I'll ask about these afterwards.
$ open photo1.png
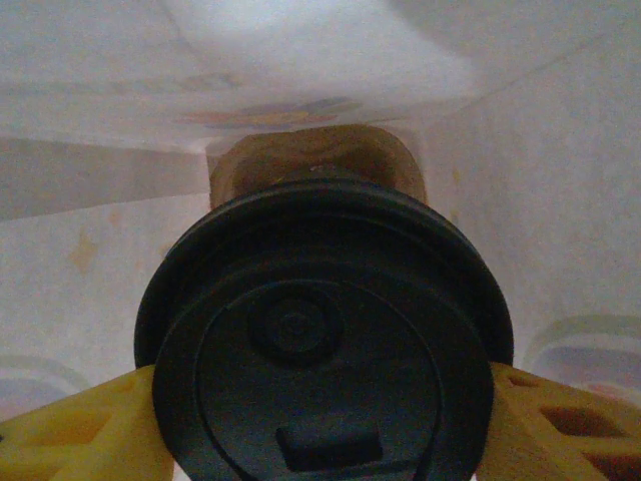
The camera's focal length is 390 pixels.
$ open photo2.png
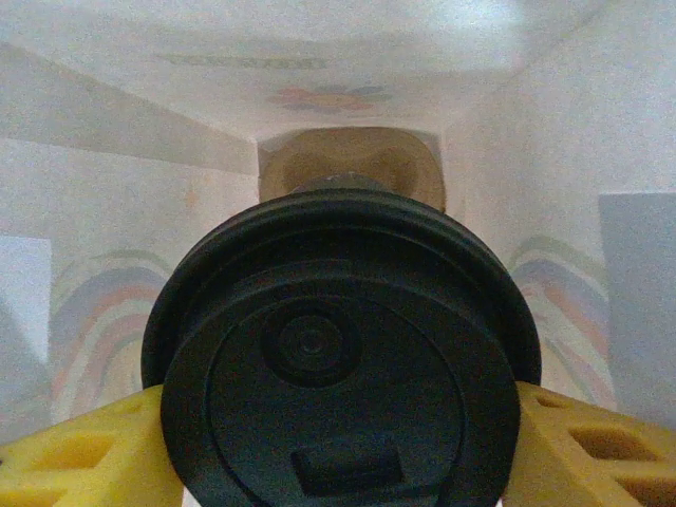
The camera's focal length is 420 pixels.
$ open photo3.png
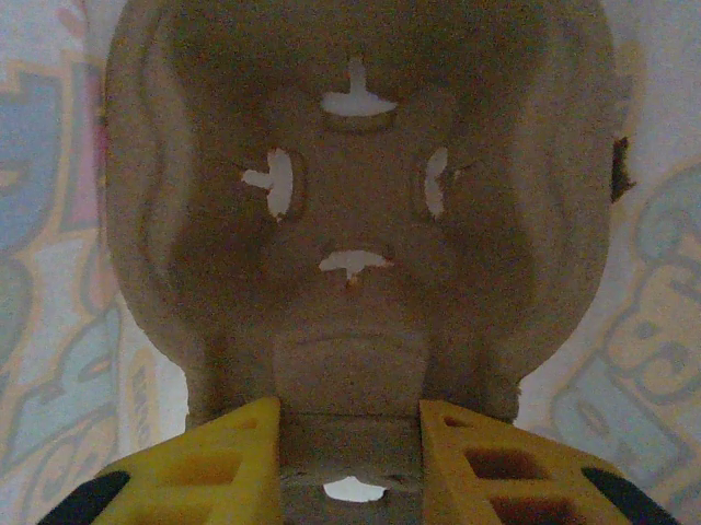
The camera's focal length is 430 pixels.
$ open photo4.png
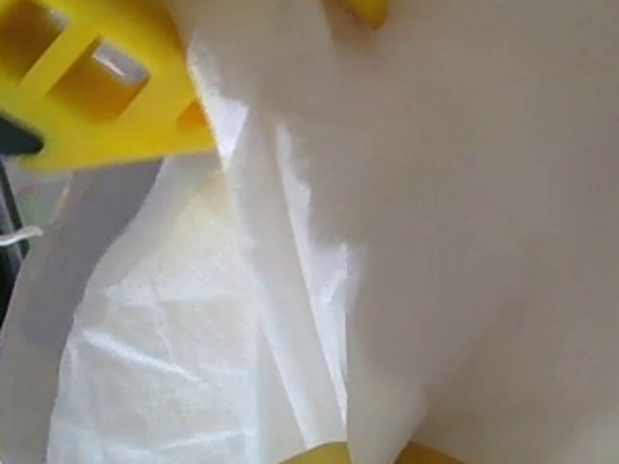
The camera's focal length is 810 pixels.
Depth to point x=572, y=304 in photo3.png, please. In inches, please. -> Approx. 3.6 in.
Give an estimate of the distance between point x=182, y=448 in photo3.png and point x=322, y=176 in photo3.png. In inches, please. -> Approx. 3.3 in.
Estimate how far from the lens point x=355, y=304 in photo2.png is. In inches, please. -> Approx. 2.9 in.
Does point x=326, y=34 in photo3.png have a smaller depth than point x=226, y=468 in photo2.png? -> No.
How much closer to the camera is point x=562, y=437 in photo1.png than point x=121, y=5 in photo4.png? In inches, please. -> 1.7 in.
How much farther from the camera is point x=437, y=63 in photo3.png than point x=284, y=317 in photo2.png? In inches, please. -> 1.6 in.
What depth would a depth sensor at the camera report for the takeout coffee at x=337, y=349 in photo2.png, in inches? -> Approx. 3.0 in.
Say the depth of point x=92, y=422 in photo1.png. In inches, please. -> Approx. 2.8 in.
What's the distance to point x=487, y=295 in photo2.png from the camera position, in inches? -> Approx. 3.3 in.
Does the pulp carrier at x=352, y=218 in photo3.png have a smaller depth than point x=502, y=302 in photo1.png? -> No.
